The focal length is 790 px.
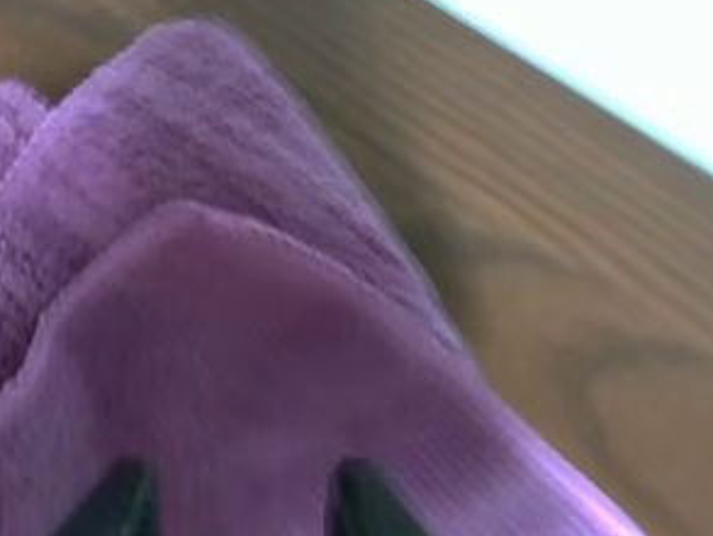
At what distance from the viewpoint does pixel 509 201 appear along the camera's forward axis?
0.277m

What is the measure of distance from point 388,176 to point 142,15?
0.091m

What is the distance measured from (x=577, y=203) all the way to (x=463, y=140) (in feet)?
0.165

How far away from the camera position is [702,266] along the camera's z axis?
1.038 feet

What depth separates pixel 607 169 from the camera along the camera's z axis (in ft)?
0.988

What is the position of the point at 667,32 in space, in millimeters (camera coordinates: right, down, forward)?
(111, -85, 299)

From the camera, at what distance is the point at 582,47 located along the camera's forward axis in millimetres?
301

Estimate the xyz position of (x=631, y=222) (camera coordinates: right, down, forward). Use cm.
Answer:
(9.7, -1.7, 30.2)

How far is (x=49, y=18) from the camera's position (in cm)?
20.8

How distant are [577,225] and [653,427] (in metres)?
0.074

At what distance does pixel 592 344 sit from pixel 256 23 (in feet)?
0.512

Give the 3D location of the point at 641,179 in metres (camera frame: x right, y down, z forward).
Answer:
(0.103, -0.033, 0.308)

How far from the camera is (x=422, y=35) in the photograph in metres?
0.270

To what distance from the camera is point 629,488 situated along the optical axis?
284mm

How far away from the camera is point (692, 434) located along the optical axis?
301 mm

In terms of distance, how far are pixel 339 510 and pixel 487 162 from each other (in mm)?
205

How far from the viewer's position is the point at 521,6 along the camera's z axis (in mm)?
290

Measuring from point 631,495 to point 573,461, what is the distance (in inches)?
1.04
